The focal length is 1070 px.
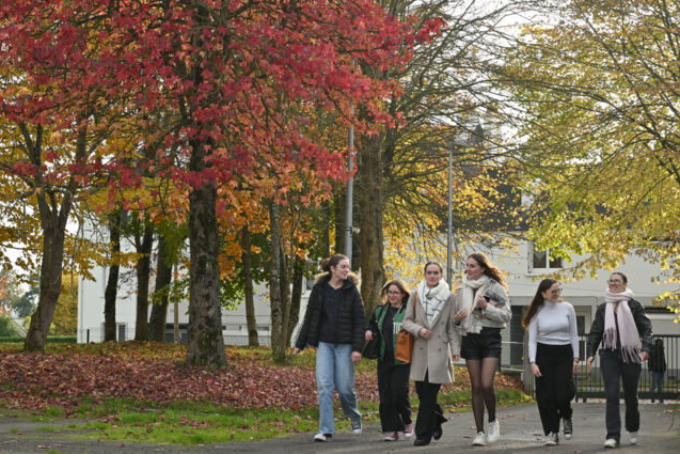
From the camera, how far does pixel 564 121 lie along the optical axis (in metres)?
24.3

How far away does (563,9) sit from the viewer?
22.9 meters

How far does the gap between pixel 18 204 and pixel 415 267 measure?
15.6 m

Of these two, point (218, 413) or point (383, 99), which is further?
point (383, 99)

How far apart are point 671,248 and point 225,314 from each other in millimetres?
43961

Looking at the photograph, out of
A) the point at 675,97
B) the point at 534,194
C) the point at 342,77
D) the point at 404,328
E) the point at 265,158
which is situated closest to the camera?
the point at 404,328

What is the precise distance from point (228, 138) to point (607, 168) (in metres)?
10.9

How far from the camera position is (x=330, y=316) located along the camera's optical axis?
11.7m

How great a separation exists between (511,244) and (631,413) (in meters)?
22.1

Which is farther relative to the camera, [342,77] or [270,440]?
[342,77]

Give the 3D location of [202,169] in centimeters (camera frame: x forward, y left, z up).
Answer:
(1618, 209, 87)

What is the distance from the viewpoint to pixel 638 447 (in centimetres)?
1123

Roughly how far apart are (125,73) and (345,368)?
4.86 meters

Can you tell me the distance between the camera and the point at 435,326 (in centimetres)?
1116

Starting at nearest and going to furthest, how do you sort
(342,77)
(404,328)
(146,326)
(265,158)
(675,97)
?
(404,328) → (342,77) → (265,158) → (675,97) → (146,326)

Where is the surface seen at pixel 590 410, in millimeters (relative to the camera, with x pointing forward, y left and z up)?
(19611, -4618, -3380)

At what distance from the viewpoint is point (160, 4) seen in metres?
15.1

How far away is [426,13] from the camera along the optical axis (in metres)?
23.5

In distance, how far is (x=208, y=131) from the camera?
47.0 ft

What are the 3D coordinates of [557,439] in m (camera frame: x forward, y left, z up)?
(11.36, -2.32, -2.26)

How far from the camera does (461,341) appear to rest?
1142cm

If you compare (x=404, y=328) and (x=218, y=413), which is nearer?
(x=404, y=328)

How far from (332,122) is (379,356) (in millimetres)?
12051
